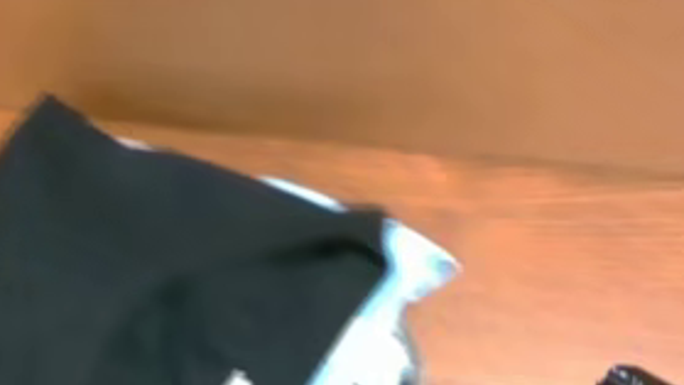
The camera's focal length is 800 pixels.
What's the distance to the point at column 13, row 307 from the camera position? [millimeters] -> 368 mm.
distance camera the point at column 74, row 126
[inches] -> The point at column 74, row 126 sits about 16.1 in away.
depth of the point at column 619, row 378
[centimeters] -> Roughly 9.8 cm from the viewpoint.
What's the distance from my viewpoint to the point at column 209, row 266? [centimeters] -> Close to 37.6 cm.
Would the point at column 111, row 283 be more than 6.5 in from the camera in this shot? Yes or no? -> yes
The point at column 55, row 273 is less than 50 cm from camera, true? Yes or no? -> yes
